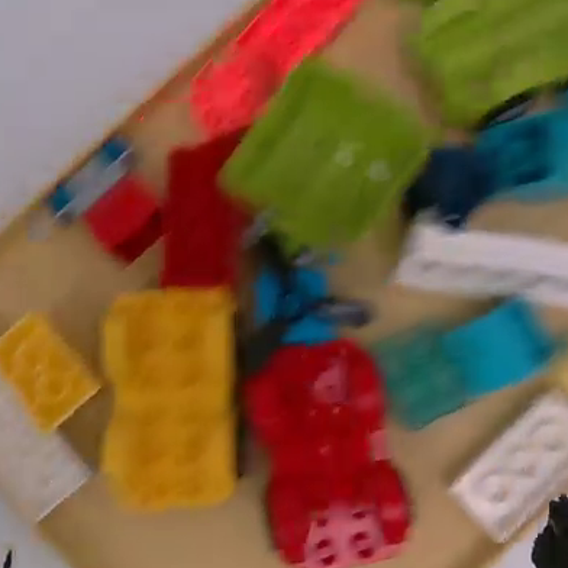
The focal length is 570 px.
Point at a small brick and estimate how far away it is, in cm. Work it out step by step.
Position in the image: (47, 370)
Opposite edges: (12, 326), (74, 410)
Apparent size = √((74 - 12)² + (410 - 326)²) = 104 px
Real size ≈ 4.9 cm
Depth = focal length · real size / apparent size = 570 · 4.9 / 104 = 26.9 cm
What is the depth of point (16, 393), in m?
0.264
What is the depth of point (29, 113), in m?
0.294
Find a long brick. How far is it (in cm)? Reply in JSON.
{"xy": [6, 429], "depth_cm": 26.9}
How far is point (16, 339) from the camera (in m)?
0.264
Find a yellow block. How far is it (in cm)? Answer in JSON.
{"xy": [168, 400], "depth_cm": 24.5}
